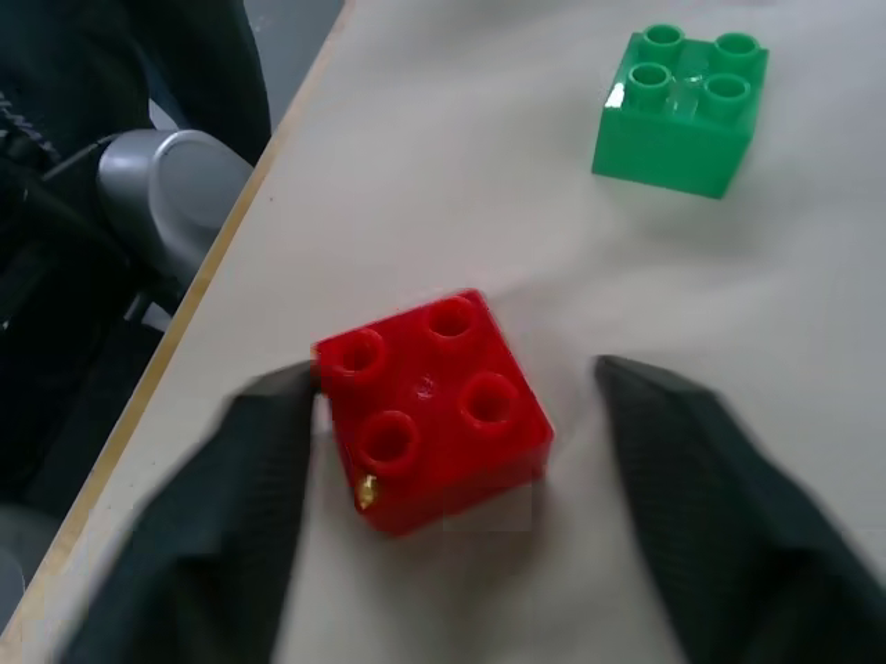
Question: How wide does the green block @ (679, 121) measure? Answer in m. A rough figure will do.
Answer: 0.03

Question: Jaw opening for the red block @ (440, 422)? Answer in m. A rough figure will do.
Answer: 0.03

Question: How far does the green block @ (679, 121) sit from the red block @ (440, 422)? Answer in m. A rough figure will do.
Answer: 0.09

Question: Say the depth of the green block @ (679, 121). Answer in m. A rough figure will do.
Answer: 0.12

